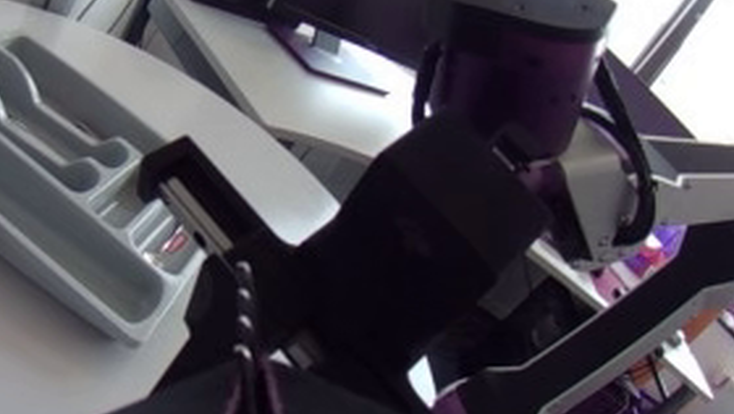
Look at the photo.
### How far into the scene is the spot at (591,289), counting from the camera? Roughly is fine.
1556 mm, roughly.

### What's the camera depth reading for the grey drawer tray at (6,163)? Roughly is fine.
It's about 472 mm away.

### So how far away from us is the spot at (391,119) in this picture? Roughly is fine.
That's 1508 mm.

### From the camera's point of view, is the spot at (452,145) or the spot at (318,85) farther away?
I'd go with the spot at (318,85).

### how far is it the grey drawer tray at (6,163) to the spot at (237,216)
Roughly is fine.
414 mm

